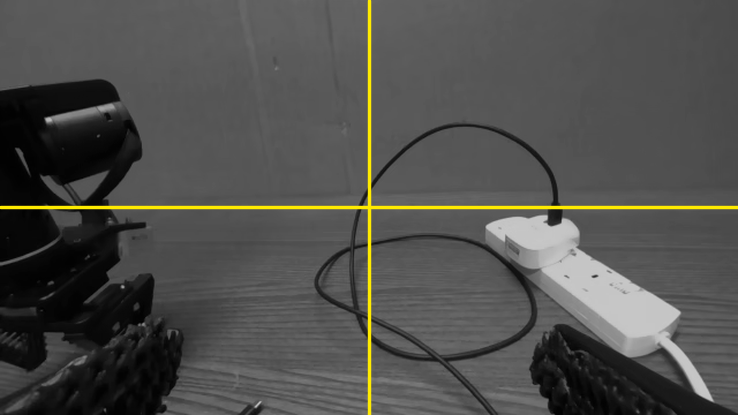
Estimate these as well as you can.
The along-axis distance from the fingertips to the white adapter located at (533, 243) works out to 25 centimeters.
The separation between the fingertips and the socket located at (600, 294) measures 31 centimeters.
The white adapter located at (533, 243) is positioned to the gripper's right.
